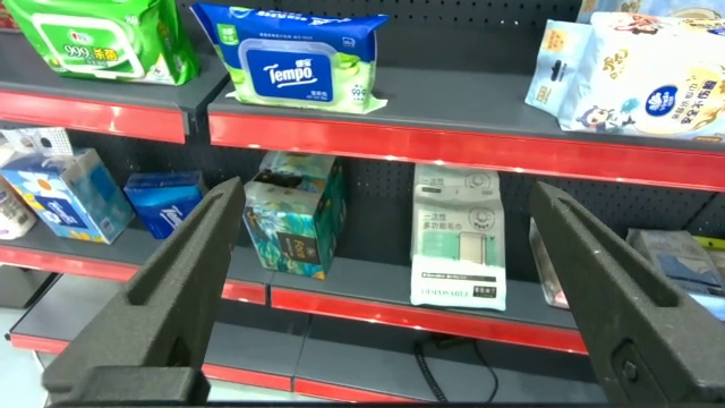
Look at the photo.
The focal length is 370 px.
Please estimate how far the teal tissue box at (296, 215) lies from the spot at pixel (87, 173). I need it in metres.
0.440

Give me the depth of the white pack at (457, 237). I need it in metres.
0.700

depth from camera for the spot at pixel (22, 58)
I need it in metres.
0.533

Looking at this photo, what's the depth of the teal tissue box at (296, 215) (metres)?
0.603

